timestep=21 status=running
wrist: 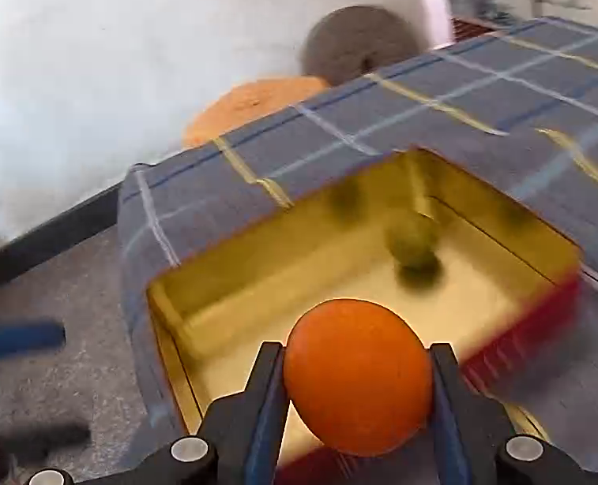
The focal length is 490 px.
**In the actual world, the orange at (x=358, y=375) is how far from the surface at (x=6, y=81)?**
179.1 centimetres.

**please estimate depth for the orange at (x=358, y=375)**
10.1 centimetres.

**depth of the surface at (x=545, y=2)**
121.2 centimetres.

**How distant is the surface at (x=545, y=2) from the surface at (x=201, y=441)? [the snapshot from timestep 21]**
156.2 centimetres.

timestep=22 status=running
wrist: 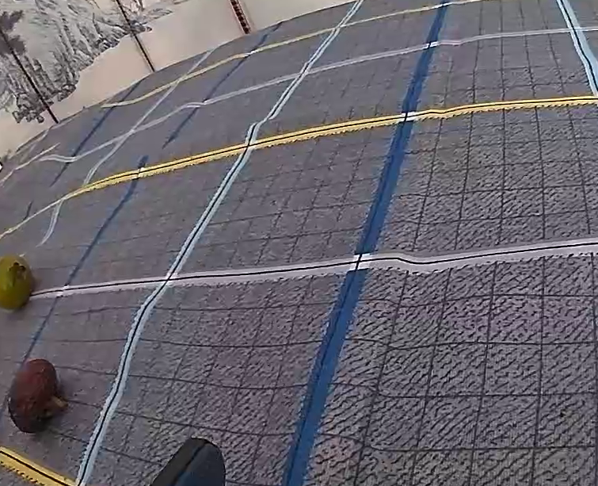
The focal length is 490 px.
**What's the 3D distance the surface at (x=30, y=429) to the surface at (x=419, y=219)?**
20.3 centimetres.

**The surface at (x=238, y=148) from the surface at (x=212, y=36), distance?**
82.5 centimetres.

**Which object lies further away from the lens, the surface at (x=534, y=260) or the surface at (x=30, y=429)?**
The surface at (x=30, y=429).

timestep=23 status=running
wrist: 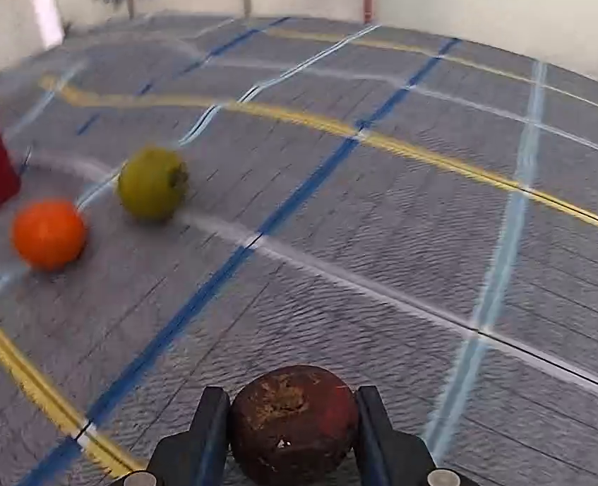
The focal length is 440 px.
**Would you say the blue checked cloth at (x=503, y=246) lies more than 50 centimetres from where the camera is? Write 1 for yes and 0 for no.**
0

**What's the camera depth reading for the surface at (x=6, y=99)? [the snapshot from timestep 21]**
145.8 centimetres.

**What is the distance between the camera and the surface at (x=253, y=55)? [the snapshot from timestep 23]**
40.9 centimetres.

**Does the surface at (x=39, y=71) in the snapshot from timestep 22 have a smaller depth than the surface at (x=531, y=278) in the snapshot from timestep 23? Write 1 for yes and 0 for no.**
0

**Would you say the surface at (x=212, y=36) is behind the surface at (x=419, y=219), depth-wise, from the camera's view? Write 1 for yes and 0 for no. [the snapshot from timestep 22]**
1

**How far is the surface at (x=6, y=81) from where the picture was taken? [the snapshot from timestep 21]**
142.4 centimetres.

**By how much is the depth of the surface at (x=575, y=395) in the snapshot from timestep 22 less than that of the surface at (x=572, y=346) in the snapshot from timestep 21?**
13.5 centimetres.

